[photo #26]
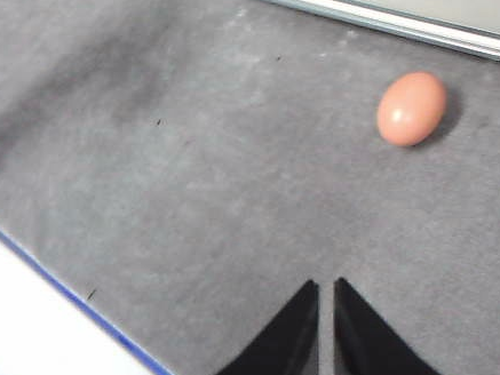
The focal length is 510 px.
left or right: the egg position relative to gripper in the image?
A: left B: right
B
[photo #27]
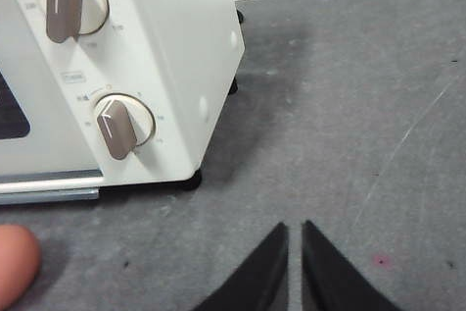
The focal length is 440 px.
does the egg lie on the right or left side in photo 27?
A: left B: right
A
